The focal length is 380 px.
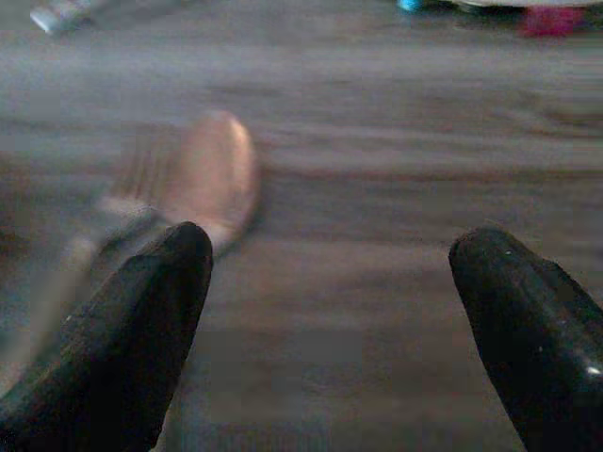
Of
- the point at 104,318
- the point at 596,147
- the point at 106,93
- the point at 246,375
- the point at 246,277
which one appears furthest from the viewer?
the point at 106,93

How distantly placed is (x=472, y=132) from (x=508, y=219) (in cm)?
5.7

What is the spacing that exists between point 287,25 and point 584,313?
0.261m

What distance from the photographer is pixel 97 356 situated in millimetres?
55

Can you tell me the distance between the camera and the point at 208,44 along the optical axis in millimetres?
252

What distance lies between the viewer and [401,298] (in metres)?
0.129

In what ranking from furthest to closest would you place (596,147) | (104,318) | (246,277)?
(596,147), (246,277), (104,318)

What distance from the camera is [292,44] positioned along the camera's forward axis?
250 millimetres

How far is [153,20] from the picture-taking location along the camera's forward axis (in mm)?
276

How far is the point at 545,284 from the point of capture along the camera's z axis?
0.225 ft

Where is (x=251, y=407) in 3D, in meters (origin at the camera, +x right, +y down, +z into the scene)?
(-0.013, 0.053, 0.108)

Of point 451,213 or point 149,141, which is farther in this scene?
point 149,141

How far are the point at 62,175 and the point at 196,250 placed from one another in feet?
0.390

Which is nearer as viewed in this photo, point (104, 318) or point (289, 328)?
point (104, 318)

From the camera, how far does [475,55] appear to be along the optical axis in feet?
0.785

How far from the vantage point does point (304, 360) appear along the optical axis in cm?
11.7

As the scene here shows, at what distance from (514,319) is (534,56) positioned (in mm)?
232

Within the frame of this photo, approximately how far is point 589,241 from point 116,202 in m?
0.188

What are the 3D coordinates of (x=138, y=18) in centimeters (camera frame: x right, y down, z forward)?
(-11.6, -14.6, 27.8)

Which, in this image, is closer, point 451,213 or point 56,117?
point 451,213

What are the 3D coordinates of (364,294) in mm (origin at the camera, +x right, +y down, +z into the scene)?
(22, 26, 131)

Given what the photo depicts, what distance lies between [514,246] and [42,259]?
15.4 centimetres

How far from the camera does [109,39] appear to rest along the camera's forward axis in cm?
25.9
